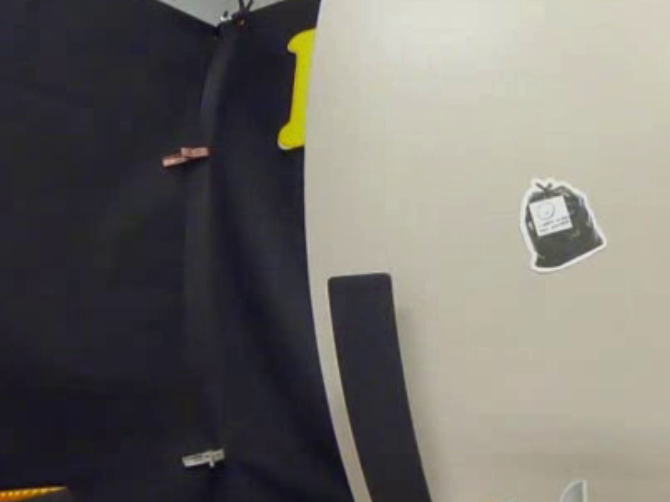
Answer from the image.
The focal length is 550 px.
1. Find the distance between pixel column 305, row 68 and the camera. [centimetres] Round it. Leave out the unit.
100
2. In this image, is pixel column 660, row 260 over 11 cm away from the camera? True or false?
True.
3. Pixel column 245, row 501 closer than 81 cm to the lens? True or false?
False.
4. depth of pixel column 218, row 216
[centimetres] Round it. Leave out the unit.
107
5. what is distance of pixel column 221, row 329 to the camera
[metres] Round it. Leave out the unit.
1.05
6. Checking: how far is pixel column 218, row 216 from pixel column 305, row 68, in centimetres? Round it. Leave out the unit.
35
